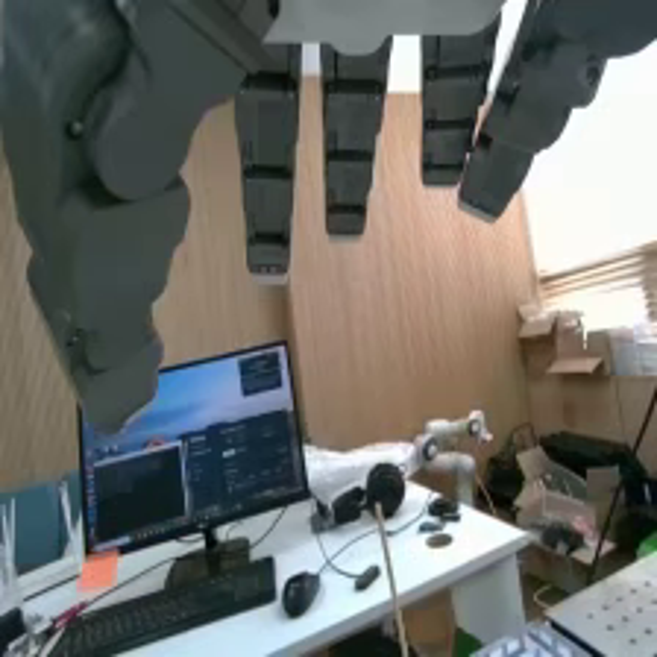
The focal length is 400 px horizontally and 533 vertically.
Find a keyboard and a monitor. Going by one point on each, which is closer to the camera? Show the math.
Keyboard: at (139, 620), depth ≈ 81.3 cm
Monitor: at (221, 441), depth ≈ 104.1 cm
Depths: 81.3 < 104.1
Closer: keyboard
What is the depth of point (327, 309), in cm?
279.3
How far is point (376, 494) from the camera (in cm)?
107.8
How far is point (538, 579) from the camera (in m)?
2.29
